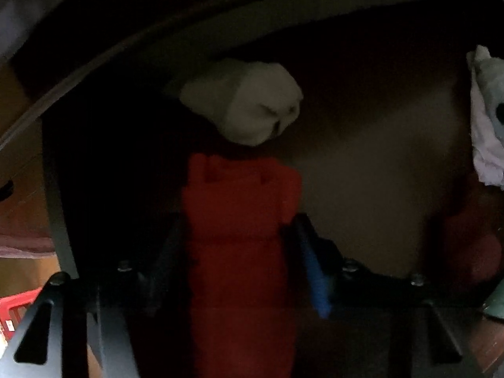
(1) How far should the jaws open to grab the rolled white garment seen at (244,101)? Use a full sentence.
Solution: To grasp the rolled white garment seen at (244,101), the gripper must open about 5.9 centimeters.
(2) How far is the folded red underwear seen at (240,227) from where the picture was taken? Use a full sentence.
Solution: From the lens, the folded red underwear seen at (240,227) is about 11.2 centimeters away.
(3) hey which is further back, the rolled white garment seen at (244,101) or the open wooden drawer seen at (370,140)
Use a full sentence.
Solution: Comparing the rolled white garment seen at (244,101) with the open wooden drawer seen at (370,140), the object at greater depth is the open wooden drawer.
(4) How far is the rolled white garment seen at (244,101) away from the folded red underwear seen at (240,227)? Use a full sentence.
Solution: A straight line from the rolled white garment seen at (244,101) to the folded red underwear seen at (240,227) would be 6.7 centimeters long.
